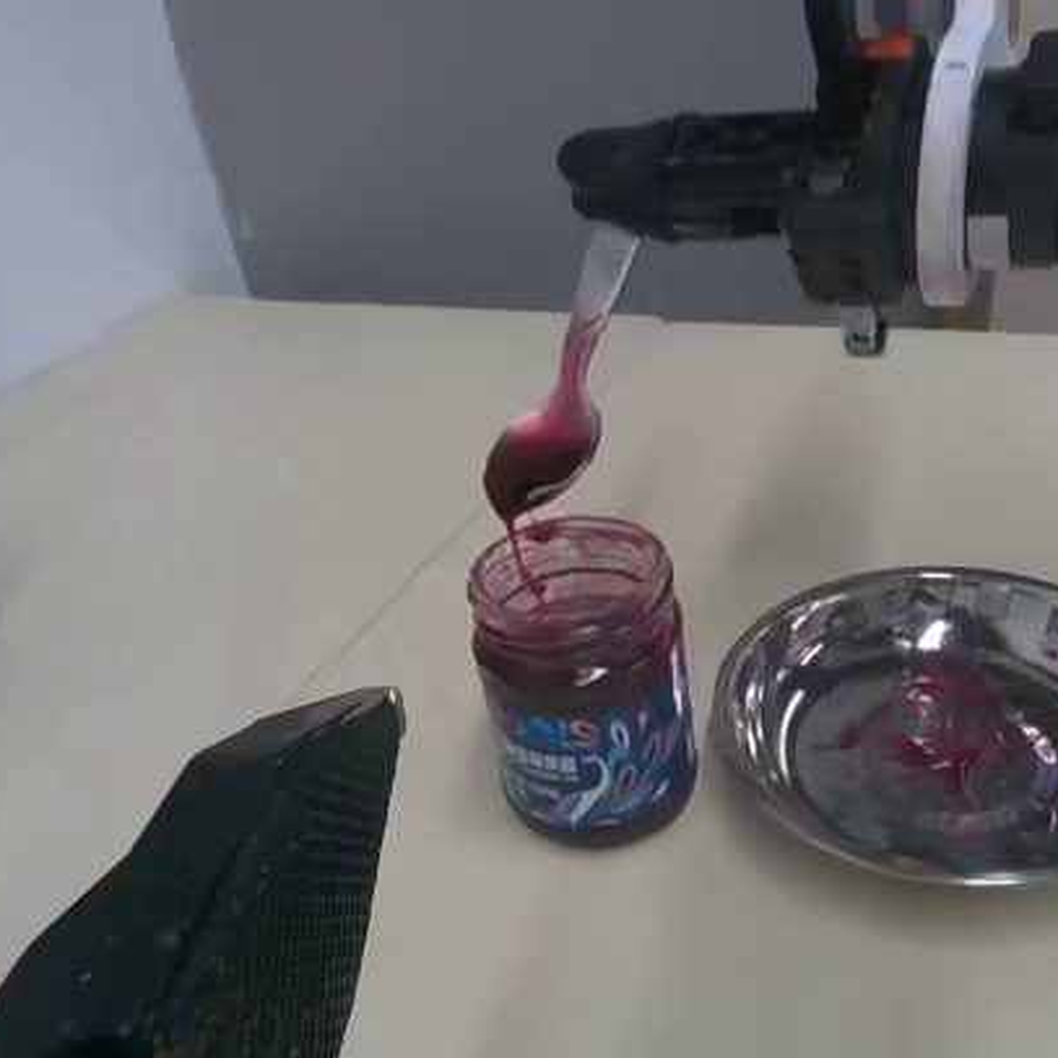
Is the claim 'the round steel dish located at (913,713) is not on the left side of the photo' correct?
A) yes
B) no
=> A) yes
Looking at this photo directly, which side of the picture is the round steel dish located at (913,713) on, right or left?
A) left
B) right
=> B) right
